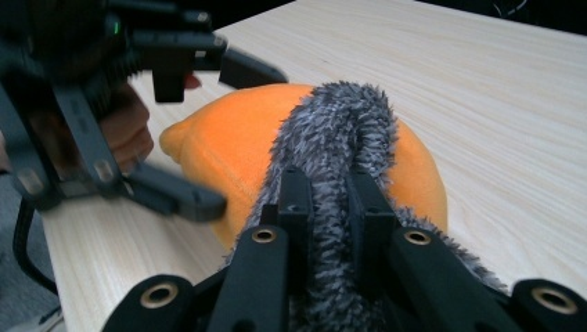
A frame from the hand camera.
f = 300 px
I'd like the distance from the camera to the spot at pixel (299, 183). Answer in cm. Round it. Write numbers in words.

nine centimetres

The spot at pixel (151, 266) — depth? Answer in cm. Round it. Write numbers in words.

twenty-one centimetres

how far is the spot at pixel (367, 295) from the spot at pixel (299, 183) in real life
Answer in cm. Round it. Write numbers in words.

three centimetres

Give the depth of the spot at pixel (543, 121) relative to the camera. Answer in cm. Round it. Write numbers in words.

twenty-seven centimetres

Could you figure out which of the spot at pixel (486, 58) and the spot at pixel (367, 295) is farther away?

the spot at pixel (486, 58)

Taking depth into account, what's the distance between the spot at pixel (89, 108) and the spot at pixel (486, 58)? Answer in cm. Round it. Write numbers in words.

forty-one centimetres

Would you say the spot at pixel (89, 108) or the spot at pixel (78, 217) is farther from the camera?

the spot at pixel (78, 217)

